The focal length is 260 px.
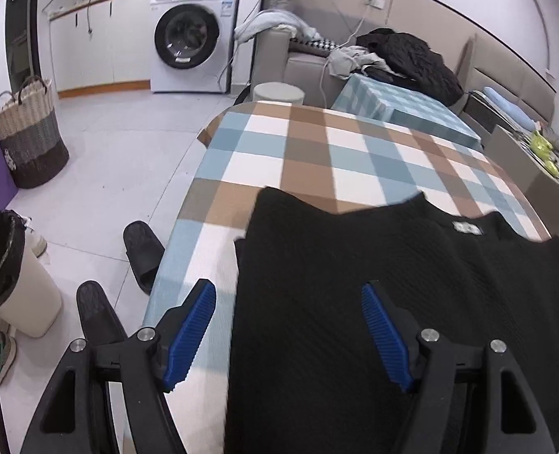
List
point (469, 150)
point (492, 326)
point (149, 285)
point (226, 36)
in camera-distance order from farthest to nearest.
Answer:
point (226, 36)
point (149, 285)
point (469, 150)
point (492, 326)

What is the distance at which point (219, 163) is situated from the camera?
33.1 centimetres

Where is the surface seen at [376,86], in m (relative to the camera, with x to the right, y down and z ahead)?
(0.549, -0.796, 1.222)

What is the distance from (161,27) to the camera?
52.05 inches

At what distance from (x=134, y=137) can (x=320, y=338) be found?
161.3cm

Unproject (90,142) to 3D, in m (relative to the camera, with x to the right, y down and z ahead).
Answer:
(-1.230, -0.532, 1.264)

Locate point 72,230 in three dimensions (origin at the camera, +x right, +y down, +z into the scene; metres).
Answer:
(-0.880, 0.025, 0.824)

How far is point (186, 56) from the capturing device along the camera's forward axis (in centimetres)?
153.4

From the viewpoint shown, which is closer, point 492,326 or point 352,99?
point 492,326

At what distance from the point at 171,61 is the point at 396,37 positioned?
1.75 metres

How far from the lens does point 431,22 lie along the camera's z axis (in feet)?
5.28

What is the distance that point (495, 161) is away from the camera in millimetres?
833

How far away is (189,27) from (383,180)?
203.4cm

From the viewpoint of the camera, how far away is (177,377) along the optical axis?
68 millimetres

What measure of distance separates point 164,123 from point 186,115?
175 mm

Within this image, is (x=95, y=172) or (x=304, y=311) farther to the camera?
(x=95, y=172)

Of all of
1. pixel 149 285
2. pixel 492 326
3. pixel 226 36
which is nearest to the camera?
pixel 492 326

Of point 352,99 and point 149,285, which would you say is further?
point 352,99

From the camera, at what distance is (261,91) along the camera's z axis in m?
1.38

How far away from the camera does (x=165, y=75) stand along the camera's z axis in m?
1.69

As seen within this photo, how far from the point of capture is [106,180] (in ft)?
3.47

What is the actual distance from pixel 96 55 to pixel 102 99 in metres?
0.52

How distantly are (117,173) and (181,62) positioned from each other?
42.42 inches
